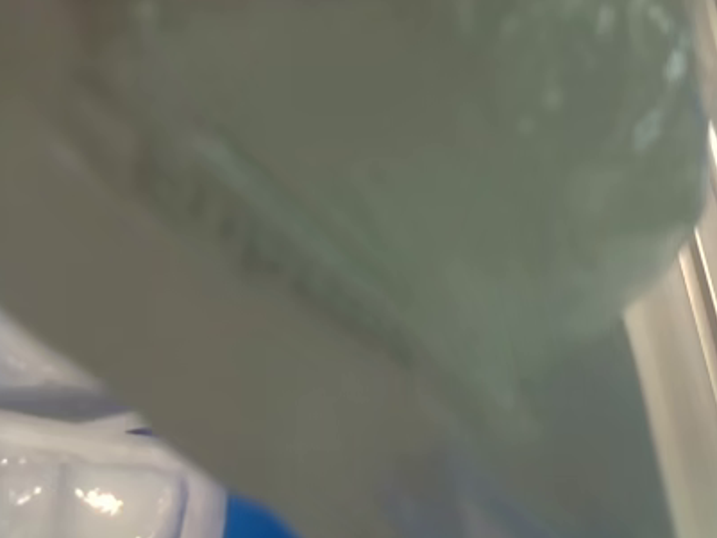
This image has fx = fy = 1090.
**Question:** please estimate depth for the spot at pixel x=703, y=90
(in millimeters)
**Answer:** 398 millimeters.

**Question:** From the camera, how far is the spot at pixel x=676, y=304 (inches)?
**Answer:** 14.5 inches.

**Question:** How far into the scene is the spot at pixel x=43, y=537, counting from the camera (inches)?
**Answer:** 9.8 inches.

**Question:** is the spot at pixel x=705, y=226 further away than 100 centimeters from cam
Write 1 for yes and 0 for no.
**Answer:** 0

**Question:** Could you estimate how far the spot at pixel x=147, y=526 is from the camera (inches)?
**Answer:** 10.0 inches.

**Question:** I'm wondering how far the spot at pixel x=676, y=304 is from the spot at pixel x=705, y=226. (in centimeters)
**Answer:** 3.4 centimeters.

